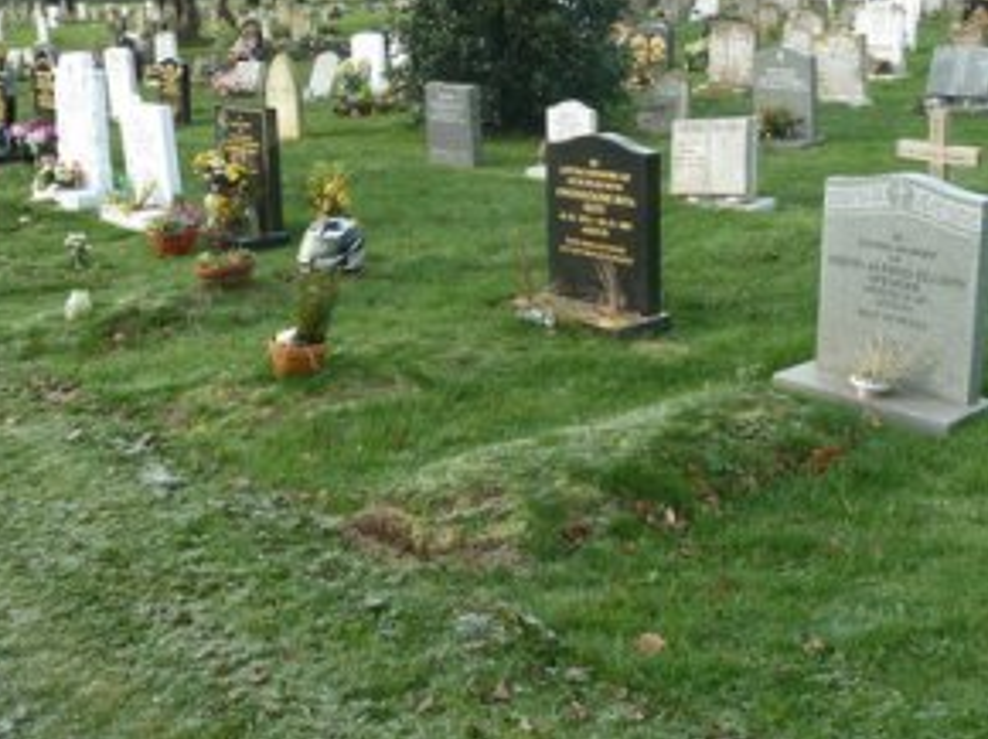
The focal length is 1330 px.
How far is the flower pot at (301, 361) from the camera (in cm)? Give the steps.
Edge pixels: (268, 358), (326, 358)
Real size ≈ 37.5 cm
Size in the image = 326 - 268 = 58 px
Distance = focal length · real size / size in the image = 1330 · 37.5 / 58 = 859.9 cm
